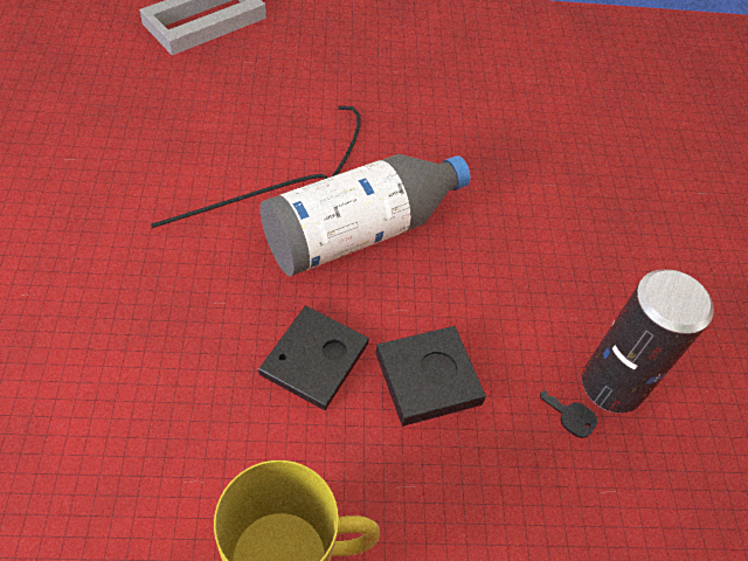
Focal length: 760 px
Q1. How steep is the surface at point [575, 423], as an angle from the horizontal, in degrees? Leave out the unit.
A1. 1

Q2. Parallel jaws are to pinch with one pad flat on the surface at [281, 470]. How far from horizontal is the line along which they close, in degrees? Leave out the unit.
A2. 0

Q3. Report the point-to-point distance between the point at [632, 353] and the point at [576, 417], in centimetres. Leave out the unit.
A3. 8.7

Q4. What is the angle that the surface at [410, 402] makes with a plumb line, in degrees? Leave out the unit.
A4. 90

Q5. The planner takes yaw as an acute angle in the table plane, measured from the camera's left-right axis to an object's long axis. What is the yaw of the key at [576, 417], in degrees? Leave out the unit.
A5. 39

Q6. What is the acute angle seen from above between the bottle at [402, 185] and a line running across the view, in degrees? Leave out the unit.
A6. 29

